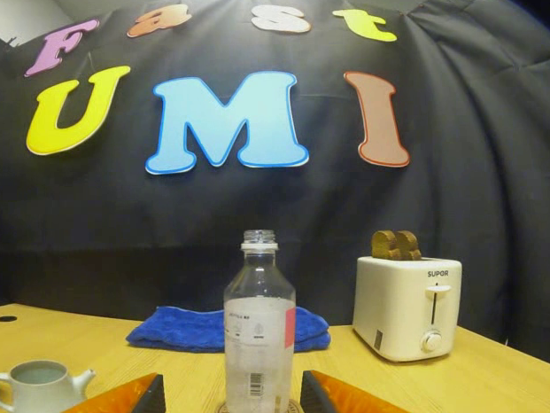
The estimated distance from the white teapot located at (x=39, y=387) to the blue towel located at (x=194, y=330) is 356 millimeters.
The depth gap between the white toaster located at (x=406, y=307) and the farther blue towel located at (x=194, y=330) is 100 millimeters.
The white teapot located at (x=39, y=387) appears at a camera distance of 108 millimeters.
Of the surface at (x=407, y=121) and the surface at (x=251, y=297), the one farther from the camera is the surface at (x=407, y=121).
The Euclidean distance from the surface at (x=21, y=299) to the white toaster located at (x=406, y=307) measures 927 millimeters.
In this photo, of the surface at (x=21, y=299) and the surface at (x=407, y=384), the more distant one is the surface at (x=21, y=299).
